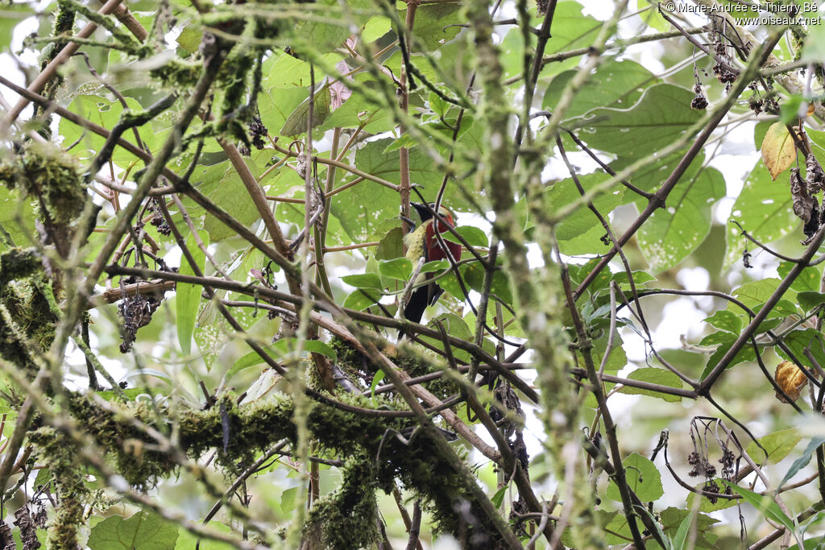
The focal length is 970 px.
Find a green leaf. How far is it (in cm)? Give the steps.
Position in the image: (640, 122)
Edges: (581, 138), (693, 109)
Size in pixels = sqrt((693 - 581)^2 + (138 - 109)^2) = 116 px
True size ≈ 19.5 cm
Depth = focal length * true size / size in pixels = 970 * 19.5 / 116 = 163.1 cm
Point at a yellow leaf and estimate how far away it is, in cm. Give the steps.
Position in the image: (778, 149)
Edges: (775, 179), (779, 122)
Size in pixels = sqrt((779 - 775)^2 + (179 - 122)^2) = 57 px
True size ≈ 8.9 cm
Depth = focal length * true size / size in pixels = 970 * 8.9 / 57 = 151.5 cm
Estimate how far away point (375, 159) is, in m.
1.65
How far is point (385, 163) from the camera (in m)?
1.66
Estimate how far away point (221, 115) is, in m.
1.04
